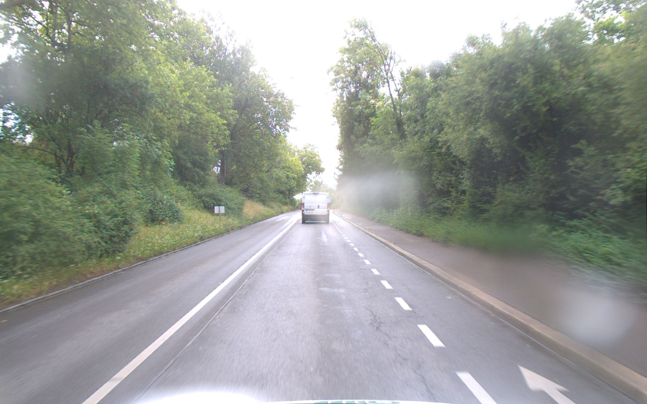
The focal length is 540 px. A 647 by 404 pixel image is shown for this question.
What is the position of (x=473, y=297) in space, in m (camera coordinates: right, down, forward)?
(2.37, 1.54, 8.92)

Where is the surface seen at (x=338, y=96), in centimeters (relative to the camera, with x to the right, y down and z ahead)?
(86, -878, 4895)

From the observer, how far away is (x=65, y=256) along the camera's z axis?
37.8ft

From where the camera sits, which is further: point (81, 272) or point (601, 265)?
point (81, 272)

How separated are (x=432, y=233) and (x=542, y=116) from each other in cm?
921

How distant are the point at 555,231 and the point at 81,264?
9948 mm

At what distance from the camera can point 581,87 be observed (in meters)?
10.2

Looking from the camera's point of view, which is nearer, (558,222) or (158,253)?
(558,222)

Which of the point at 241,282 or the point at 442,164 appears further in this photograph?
the point at 442,164

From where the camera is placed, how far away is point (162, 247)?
18.1m

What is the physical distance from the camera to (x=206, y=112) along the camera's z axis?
37.9 metres

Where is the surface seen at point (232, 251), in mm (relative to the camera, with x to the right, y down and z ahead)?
(-3188, 1678, 18001)

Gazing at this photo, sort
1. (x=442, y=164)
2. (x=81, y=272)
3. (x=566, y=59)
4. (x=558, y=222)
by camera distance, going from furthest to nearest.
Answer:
(x=442, y=164) > (x=81, y=272) > (x=558, y=222) > (x=566, y=59)

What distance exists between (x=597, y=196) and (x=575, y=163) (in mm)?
1071

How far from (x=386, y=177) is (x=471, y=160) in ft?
61.5

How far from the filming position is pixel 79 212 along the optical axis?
13.0m

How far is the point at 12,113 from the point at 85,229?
16.8ft

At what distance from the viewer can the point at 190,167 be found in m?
38.0

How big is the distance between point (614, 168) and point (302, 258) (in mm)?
7915

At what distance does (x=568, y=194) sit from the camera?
433 inches

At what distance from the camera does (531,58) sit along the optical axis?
10833 mm

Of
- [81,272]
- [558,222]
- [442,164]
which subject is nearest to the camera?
[558,222]

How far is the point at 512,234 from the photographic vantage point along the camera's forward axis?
13859 millimetres
